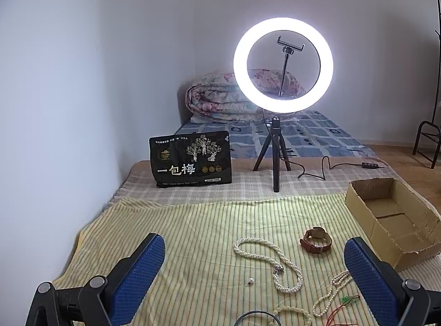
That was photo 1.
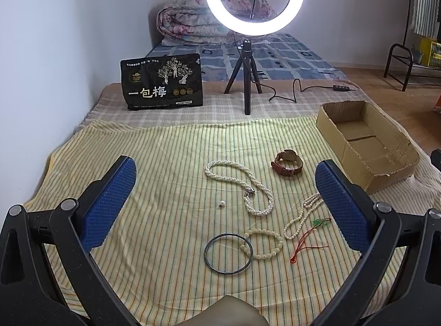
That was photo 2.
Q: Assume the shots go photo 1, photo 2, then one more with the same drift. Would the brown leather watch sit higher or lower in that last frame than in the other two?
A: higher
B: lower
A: A: higher
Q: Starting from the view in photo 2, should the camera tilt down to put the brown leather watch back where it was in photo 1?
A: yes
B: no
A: B: no
